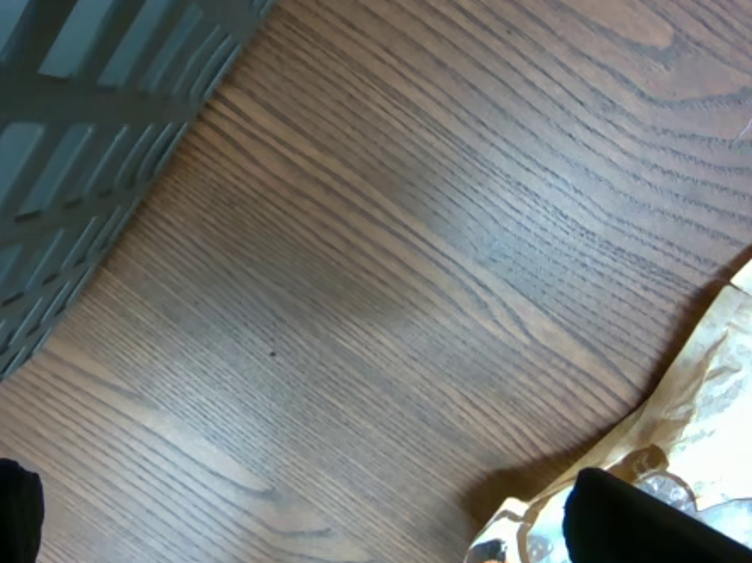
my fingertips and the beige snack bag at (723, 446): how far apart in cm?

23.0 centimeters

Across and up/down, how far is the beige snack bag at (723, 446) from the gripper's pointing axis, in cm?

18.2 centimeters to the right; 8.6 centimeters down

